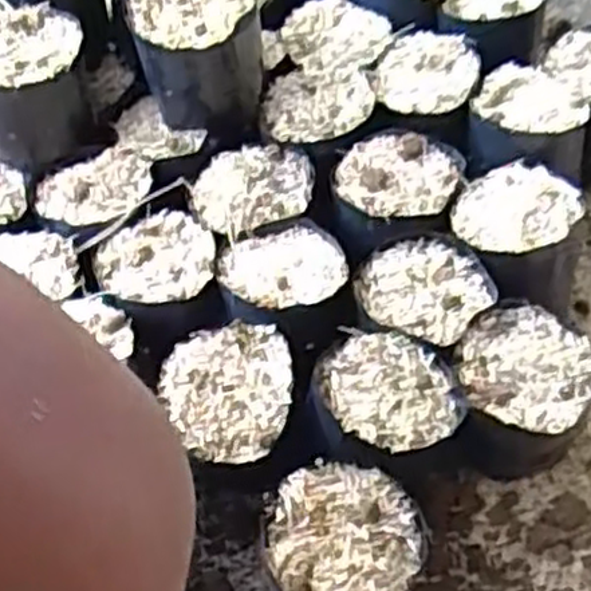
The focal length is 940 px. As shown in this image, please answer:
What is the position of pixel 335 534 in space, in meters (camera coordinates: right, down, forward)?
(0.023, 0.138, 0.548)

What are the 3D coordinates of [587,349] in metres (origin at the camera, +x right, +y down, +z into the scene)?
(0.189, 0.035, 0.614)

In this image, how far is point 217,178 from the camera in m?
0.724

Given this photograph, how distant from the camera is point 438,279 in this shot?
67.1cm

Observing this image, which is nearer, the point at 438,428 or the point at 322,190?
the point at 438,428

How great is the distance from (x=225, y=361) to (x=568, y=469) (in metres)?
0.257

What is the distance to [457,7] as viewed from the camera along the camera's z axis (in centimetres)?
83.0

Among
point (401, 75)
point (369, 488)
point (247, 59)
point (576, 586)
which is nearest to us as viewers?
point (369, 488)

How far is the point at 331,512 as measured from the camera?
55.2 centimetres

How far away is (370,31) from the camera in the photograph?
2.650ft

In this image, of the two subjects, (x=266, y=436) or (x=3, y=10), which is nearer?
(x=266, y=436)

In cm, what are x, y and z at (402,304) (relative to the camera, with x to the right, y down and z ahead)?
(7.4, 0.6, 65.6)

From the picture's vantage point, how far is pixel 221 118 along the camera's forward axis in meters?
0.751

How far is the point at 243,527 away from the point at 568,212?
32.3cm

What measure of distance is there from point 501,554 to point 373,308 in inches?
7.37

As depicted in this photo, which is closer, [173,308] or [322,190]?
[173,308]

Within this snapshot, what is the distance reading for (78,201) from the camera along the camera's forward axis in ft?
2.323

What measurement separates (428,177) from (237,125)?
0.520ft

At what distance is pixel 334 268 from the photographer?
2.185 ft

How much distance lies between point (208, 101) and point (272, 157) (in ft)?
0.219

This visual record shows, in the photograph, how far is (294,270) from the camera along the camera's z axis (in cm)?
66.4

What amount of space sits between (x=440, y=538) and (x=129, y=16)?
43.6 centimetres

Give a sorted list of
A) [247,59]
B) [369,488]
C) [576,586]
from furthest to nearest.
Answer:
[247,59], [576,586], [369,488]
